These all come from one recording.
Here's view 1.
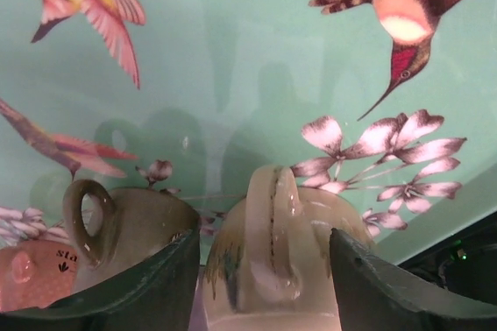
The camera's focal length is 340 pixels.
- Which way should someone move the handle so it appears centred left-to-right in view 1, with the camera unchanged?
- Right
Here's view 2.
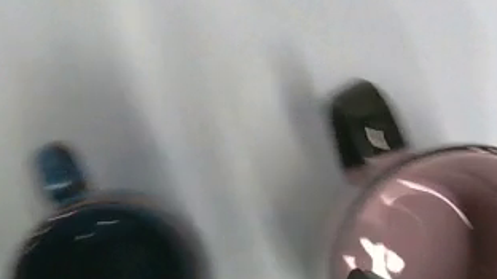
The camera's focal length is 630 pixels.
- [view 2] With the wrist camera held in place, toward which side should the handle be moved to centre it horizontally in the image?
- Right
